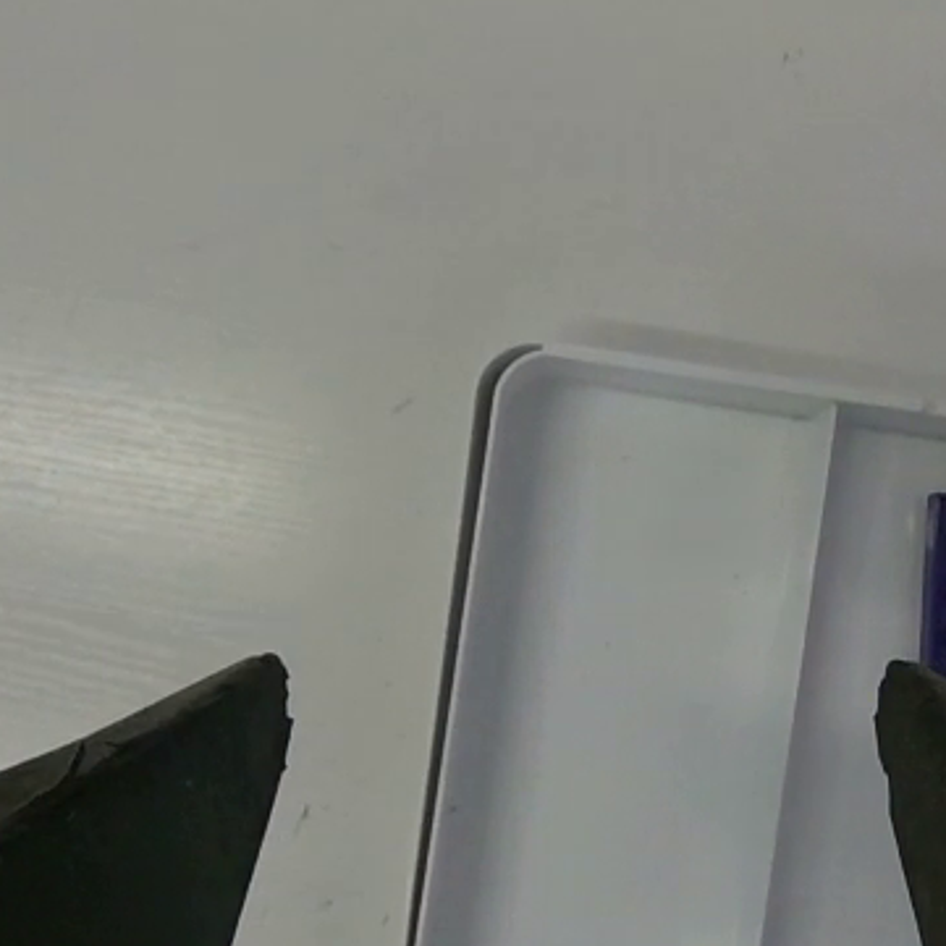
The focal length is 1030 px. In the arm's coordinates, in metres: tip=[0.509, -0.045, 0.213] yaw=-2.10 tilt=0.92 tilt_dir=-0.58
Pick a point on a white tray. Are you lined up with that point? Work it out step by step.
White tray: pixel (619, 800)
Going straight down, the gripper lands at: (571, 633)
Error right in the picture ≈ 0.016 m
Error up in the picture ≈ -0.055 m
Picture right, in the arm's axes = (cos(yaw), sin(yaw)) = (cos(-2.10), sin(-2.10)) = (-0.505, -0.863)
Picture up, in the arm's axes = (-sin(yaw), cos(yaw)) = (0.863, -0.505)
Move = error right × picture right + error up × picture up = 0.016 × (-0.505, -0.863) + (-0.055) × (0.863, -0.505) = (-0.056, 0.014) m
Goal = tip + move = (0.509, -0.045) + (-0.056, 0.014) = (0.453, -0.031) m
Length of the move = √((-0.056)² + 0.014²) = 0.058 m
Lined up (within 0.02 m)? 0.058 ≥ 0.02, so no
